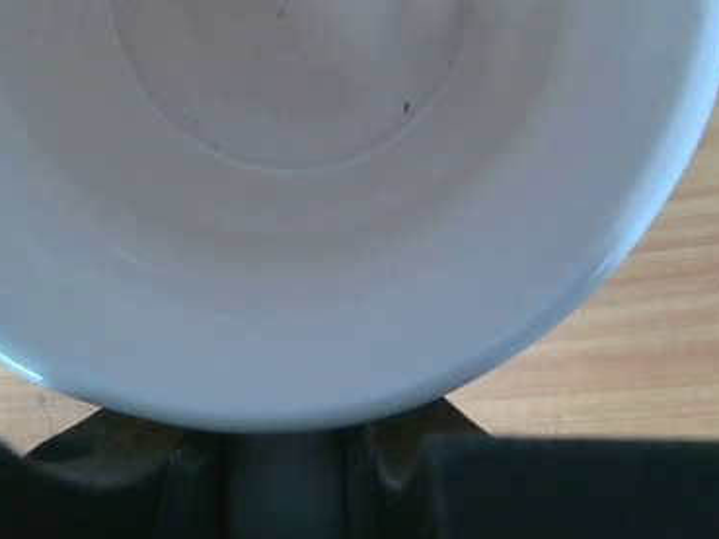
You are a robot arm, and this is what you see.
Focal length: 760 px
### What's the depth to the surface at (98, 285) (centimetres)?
8.9 centimetres

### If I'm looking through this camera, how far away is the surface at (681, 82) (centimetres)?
7.6 centimetres

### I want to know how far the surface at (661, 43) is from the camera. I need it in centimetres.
7.9 centimetres

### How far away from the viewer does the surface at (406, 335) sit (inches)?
3.5 inches

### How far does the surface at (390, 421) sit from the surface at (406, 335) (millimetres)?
10 millimetres

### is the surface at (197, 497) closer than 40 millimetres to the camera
no

